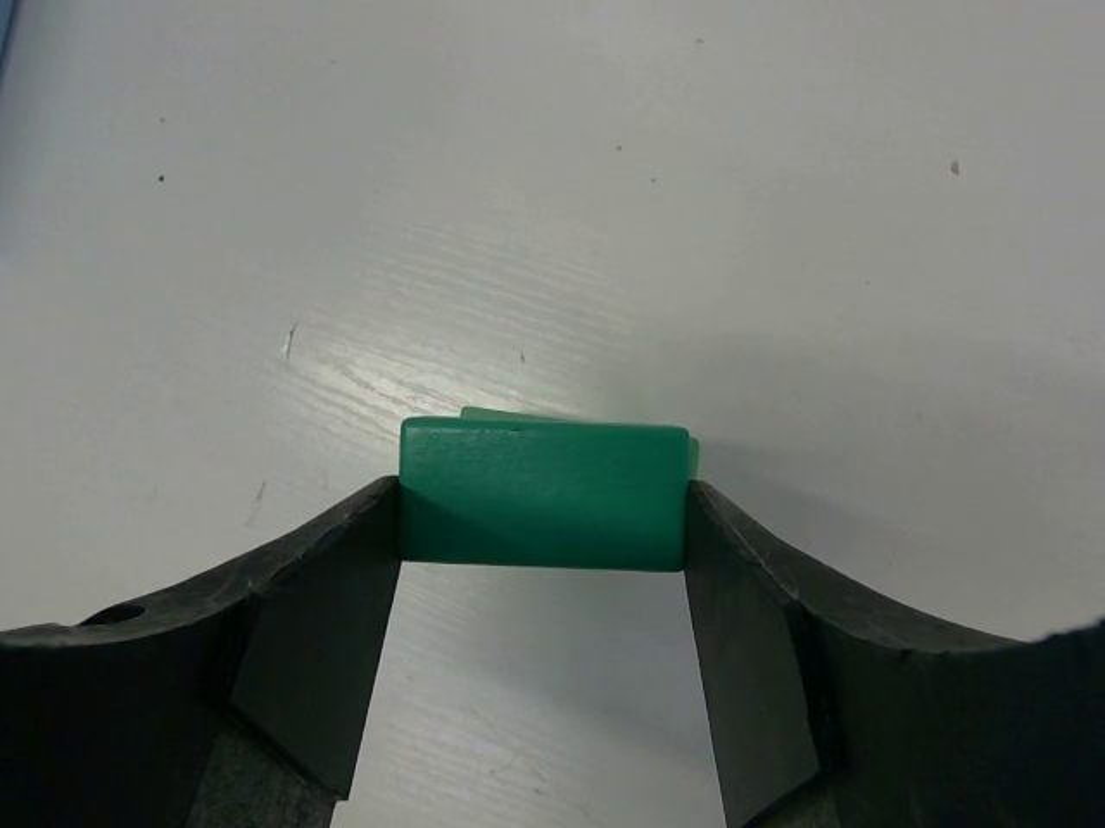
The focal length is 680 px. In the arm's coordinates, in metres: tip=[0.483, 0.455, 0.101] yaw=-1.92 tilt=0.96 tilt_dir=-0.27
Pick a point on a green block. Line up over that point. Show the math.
Green block: pixel (520, 492)
Spot straight below the gripper: (540, 495)
Offset right in the picture ≈ -0.003 m
Offset up in the picture ≈ 0.001 m
Picture right, in the arm's axes = (cos(yaw), sin(yaw)) = (cos(-1.92), sin(-1.92)) = (-0.342, -0.940)
Picture up, in the arm's axes = (-sin(yaw), cos(yaw)) = (0.940, -0.342)
Move = offset right × picture right + offset up × picture up = -0.003 × (-0.342, -0.940) + 0.001 × (0.940, -0.342) = (0.002, 0.002) m
Goal = tip + move = (0.483, 0.455) + (0.002, 0.002) = (0.485, 0.457) m
Distance to move = √(0.002² + 0.002²) = 0.003 m
Lined up already (within 0.02 m)? 0.003 < 0.02, so yes
